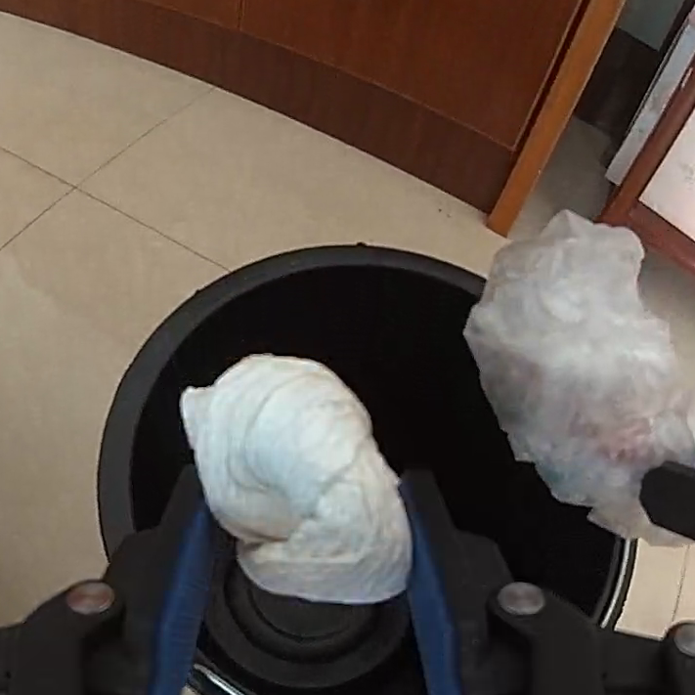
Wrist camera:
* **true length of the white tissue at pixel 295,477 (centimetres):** 5
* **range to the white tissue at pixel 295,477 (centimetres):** 9
